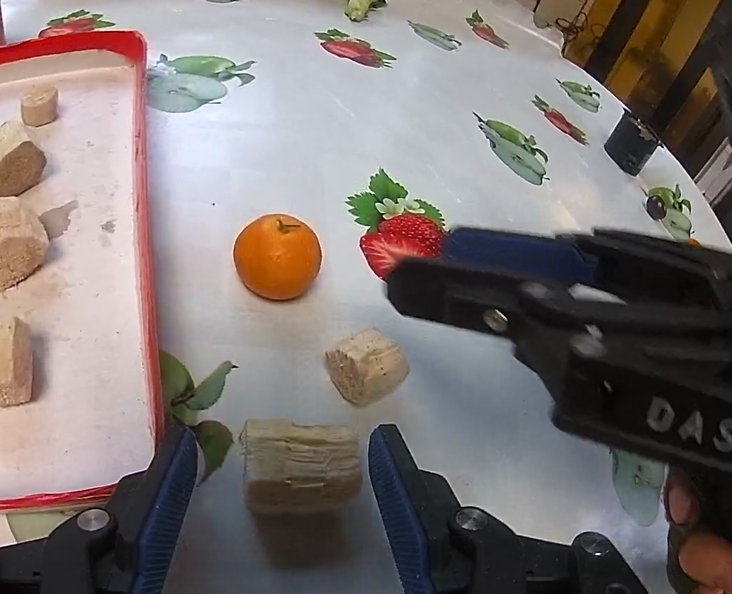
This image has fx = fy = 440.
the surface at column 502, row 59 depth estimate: 546 millimeters.
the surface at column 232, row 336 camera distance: 162 millimeters.
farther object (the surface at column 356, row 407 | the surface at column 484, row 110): The surface at column 484, row 110.
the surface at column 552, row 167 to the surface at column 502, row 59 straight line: 287 millimeters.
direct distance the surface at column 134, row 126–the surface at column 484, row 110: 314 millimeters.
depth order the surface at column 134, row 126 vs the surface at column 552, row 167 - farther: The surface at column 552, row 167.
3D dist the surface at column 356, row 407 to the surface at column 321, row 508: 49 millimeters.
